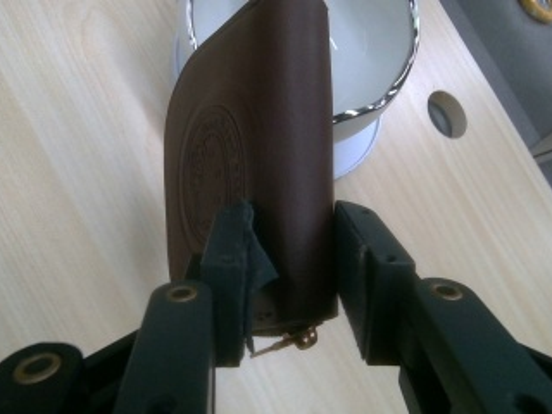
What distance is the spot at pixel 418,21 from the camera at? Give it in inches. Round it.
8 inches.
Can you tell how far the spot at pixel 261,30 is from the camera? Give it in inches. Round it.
4 inches.
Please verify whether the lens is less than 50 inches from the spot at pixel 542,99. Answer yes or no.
No.
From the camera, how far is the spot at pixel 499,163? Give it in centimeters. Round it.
37 centimeters.
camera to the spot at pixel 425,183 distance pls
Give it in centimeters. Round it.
32 centimeters.
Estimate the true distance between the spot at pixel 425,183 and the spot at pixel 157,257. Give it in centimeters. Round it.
23 centimeters.
